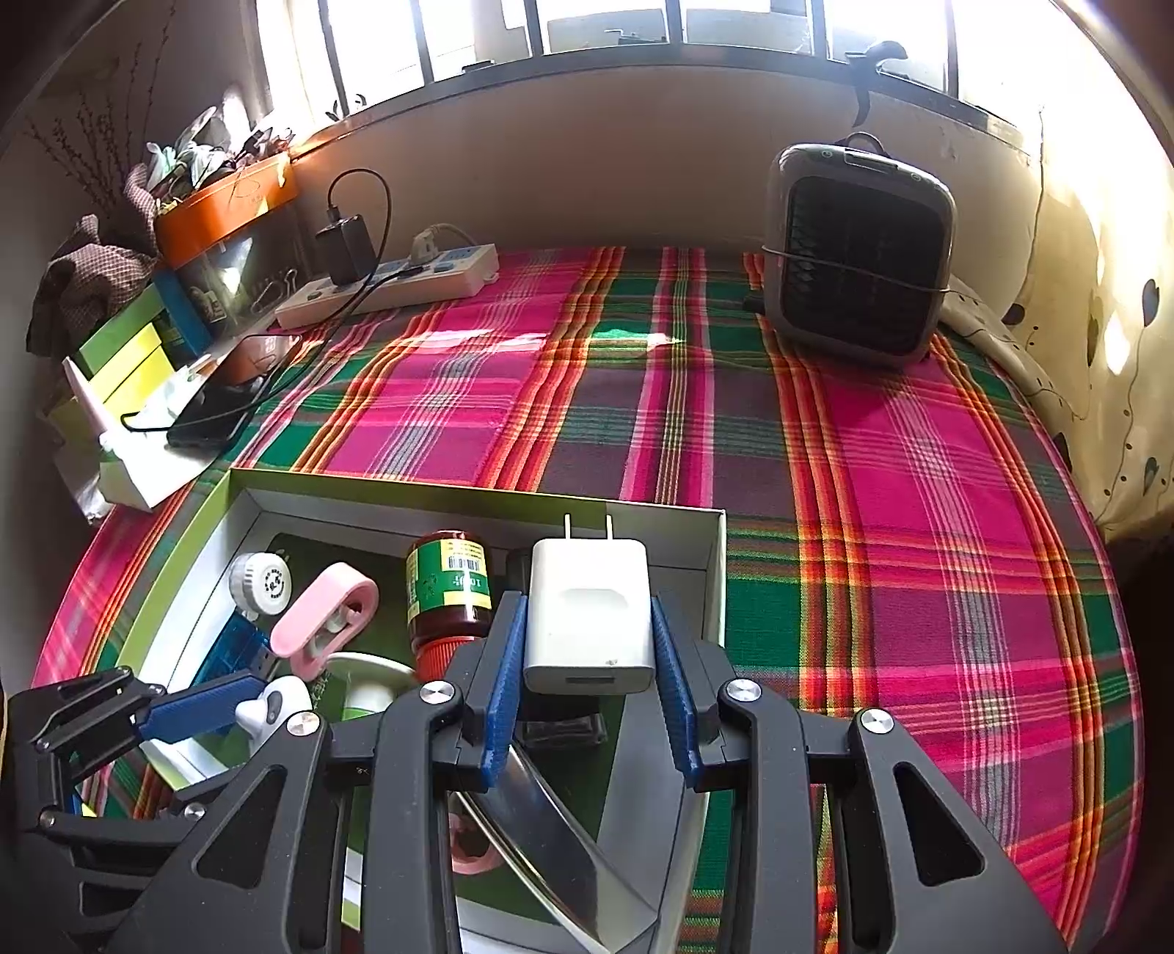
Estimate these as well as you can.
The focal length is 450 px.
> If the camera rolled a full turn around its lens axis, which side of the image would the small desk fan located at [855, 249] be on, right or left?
right
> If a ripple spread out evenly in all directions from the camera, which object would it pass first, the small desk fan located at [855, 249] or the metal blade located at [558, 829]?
the metal blade
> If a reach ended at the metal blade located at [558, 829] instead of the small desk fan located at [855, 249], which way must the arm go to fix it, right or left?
right
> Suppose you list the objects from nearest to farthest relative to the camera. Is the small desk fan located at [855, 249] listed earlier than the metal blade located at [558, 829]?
no
